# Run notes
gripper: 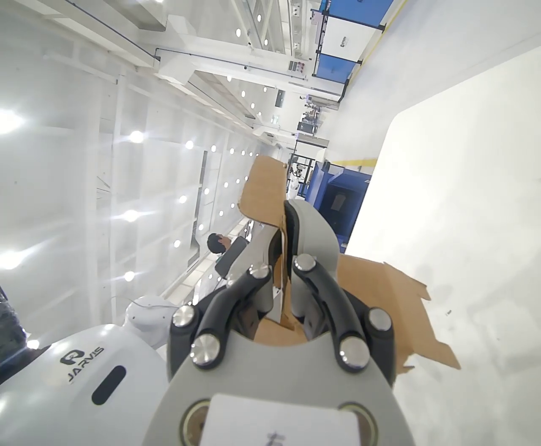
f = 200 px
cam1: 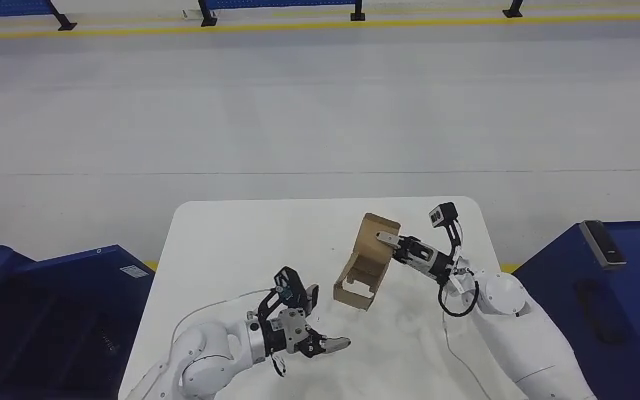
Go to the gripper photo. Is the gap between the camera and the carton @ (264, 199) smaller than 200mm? yes
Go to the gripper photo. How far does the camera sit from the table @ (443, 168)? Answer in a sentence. From where the picture was taken, the table @ (443, 168) is about 379mm away.
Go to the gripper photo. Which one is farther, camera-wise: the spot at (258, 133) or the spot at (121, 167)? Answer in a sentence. Comparing how far the spot at (258, 133) and the spot at (121, 167) are from the camera, the farther is the spot at (258, 133).
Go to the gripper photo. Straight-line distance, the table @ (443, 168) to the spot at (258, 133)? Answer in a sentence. As the crow flies, the table @ (443, 168) to the spot at (258, 133) is 7599mm.
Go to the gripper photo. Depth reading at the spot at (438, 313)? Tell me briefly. The depth of the spot at (438, 313) is 302mm.
